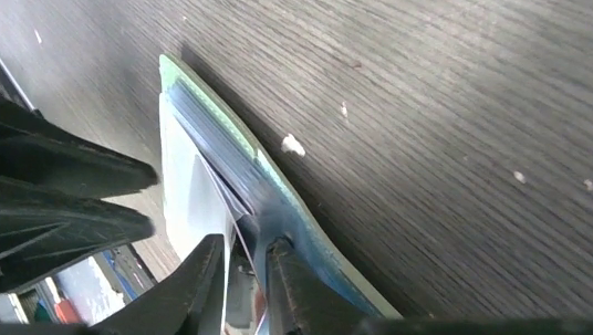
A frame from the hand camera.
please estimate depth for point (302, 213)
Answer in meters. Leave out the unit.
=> 0.141
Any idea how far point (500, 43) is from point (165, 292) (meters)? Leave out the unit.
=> 0.078
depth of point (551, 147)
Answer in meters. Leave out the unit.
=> 0.087
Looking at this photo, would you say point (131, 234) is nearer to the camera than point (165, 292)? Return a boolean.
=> False
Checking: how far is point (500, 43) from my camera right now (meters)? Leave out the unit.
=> 0.088
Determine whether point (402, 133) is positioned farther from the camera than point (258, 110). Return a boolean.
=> False
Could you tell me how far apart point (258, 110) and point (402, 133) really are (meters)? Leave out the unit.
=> 0.055
